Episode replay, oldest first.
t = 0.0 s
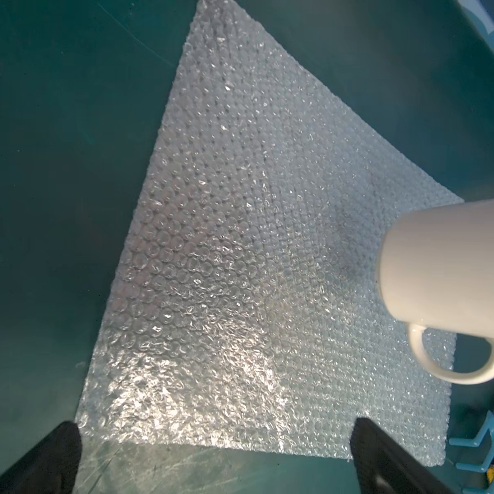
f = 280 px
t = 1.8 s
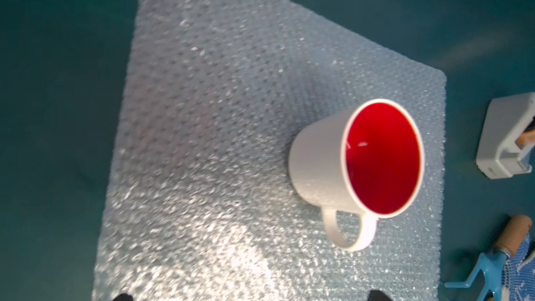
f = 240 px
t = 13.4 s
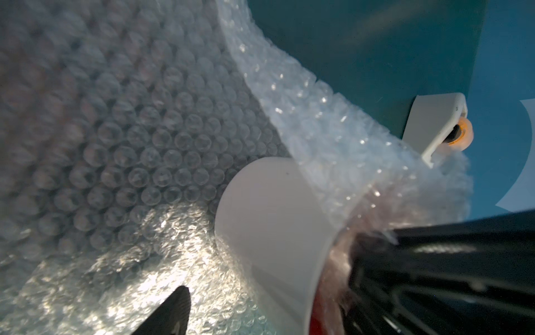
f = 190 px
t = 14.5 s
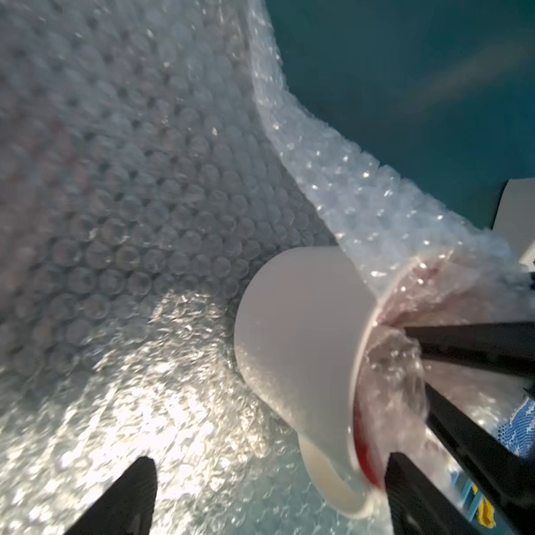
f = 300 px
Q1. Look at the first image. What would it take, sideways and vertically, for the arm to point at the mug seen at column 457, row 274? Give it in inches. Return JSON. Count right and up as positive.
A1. {"right_in": 5.3, "up_in": 0.4}

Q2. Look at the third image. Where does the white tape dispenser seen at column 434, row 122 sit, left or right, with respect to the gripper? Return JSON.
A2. {"result": "right"}

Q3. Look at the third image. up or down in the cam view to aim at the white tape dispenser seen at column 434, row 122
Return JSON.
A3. {"result": "up"}

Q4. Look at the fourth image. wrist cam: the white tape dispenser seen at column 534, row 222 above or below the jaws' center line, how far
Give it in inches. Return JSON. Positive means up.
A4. {"up_in": 0.4}

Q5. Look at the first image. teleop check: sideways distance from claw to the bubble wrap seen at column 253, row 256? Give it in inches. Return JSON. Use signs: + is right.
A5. {"right_in": 1.1}

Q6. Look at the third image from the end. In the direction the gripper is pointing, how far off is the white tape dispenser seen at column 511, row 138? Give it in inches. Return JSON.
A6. {"result_in": 9.2}

